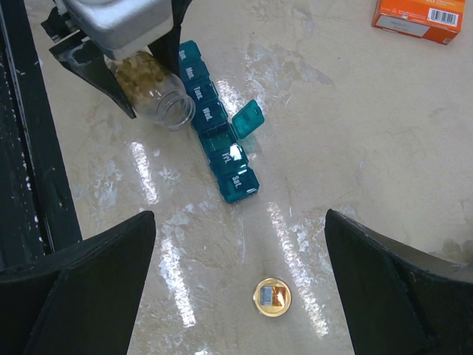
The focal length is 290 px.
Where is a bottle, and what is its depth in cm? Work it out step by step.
Position in the image: (155, 92)
Edges: (130, 102), (175, 74)
Size in the image = sqrt((175 - 130)^2 + (102 - 74)^2) = 53 px
Actual size: about 4.8 cm
Distance = focal length * actual size / size in the image = 290 * 4.8 / 53 = 26.3 cm
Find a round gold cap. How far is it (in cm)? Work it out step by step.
Position in the image: (271, 297)
Edges: (272, 278), (272, 316)
Size in the image = 316 - 278 = 38 px
Actual size: about 3.6 cm
Distance = focal length * actual size / size in the image = 290 * 3.6 / 38 = 27.5 cm
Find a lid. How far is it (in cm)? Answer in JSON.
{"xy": [250, 117], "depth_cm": 30.6}
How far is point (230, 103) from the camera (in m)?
0.353
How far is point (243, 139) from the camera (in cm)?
34.2
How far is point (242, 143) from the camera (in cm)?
34.1
